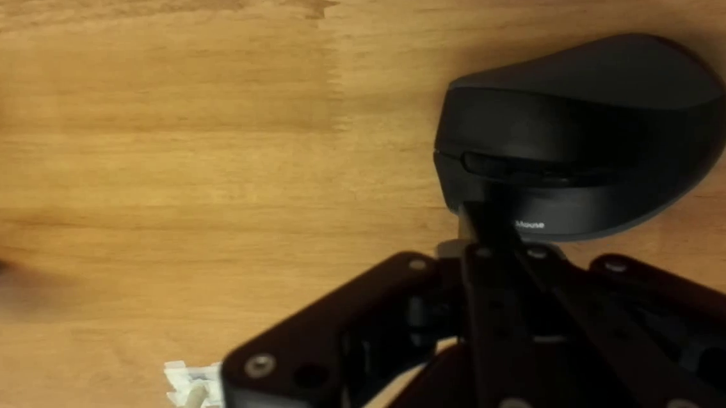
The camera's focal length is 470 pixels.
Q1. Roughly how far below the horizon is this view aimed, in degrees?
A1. 59

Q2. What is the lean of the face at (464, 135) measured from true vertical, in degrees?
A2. 60

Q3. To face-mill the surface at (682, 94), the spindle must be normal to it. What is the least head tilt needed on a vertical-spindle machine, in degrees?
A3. 38

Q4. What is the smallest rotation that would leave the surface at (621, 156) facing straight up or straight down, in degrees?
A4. 13

